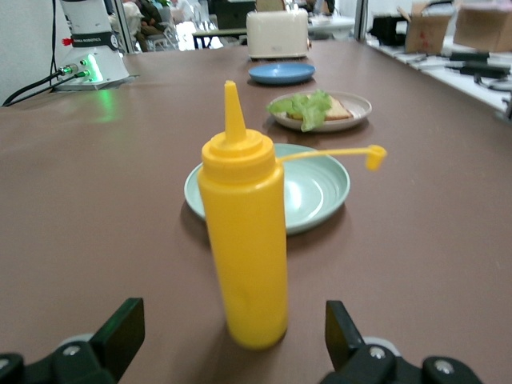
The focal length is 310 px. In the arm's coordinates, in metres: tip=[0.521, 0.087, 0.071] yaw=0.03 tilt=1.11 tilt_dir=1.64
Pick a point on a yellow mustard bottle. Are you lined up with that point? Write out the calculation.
Yellow mustard bottle: at (241, 176)
Where the gripper would land if it went straight down: (251, 378)
Offset right in the picture ≈ 0.009 m (measured in the arm's xy plane; from this camera angle, the point appears left of the landing spot)
Offset up in the picture ≈ 0.025 m
Picture right, in the arm's axes = (cos(yaw), sin(yaw)) = (cos(0.03), sin(0.03)) = (1.000, 0.030)
Picture up, in the arm's axes = (-sin(yaw), cos(yaw)) = (-0.030, 1.000)
Move = offset right · picture right + offset up · picture up = 0.009 · (1.000, 0.030) + 0.025 · (-0.030, 1.000) = (0.008, 0.025) m
New position = tip + move = (0.521, 0.087) + (0.008, 0.025) = (0.529, 0.112) m
Distance to move = √(0.008² + 0.025²) = 0.026 m
Lined up (within 0.02 m)? 0.026 ≥ 0.02, so no
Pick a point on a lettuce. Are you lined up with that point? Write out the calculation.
Lettuce: at (312, 107)
Where the gripper would land if it went straight down: (251, 378)
Offset right in the picture ≈ 0.107 m
Offset up in the picture ≈ 0.428 m
Picture right, in the arm's axes = (cos(yaw), sin(yaw)) = (cos(0.03), sin(0.03)) = (1.000, 0.030)
Picture up, in the arm's axes = (-sin(yaw), cos(yaw)) = (-0.030, 1.000)
Move = offset right · picture right + offset up · picture up = 0.107 · (1.000, 0.030) + 0.428 · (-0.030, 1.000) = (0.094, 0.431) m
New position = tip + move = (0.521, 0.087) + (0.094, 0.431) = (0.615, 0.518) m
Distance to move = √(0.094² + 0.431²) = 0.441 m
Lined up (within 0.02 m)? 0.441 ≥ 0.02, so no
